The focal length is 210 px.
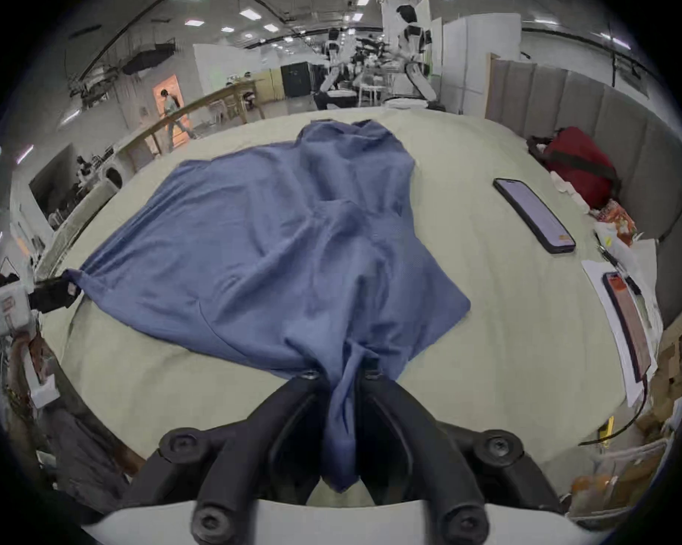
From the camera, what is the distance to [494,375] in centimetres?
11.3

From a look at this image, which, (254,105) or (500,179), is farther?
(254,105)

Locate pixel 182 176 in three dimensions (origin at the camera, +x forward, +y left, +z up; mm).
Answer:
(385, 386, 234)

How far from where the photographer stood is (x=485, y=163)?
1.041ft

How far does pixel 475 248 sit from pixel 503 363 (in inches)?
4.61

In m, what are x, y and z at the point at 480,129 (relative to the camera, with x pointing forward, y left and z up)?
(0.504, -0.478, 0.492)

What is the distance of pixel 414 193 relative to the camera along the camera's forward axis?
24.9cm

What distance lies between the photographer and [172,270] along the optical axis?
0.657ft

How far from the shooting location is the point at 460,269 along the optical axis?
171 millimetres

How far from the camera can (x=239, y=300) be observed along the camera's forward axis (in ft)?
0.536

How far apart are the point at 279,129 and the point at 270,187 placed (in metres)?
0.464

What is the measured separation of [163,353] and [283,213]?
7.82 inches

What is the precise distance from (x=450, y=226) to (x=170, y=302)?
0.309m

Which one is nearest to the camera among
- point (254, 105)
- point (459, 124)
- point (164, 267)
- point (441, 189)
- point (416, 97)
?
point (164, 267)

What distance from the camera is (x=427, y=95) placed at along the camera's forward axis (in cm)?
162.2

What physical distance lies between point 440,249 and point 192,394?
25.3 centimetres

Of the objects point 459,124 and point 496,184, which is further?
point 459,124

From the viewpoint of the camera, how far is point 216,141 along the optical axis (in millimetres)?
655

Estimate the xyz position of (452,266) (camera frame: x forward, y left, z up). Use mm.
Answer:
(174, -102, 5)

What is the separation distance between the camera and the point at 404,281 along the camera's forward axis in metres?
0.161

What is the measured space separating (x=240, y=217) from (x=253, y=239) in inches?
2.21

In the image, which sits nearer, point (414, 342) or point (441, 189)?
point (414, 342)

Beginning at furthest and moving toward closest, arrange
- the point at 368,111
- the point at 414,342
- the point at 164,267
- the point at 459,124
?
the point at 368,111, the point at 459,124, the point at 164,267, the point at 414,342
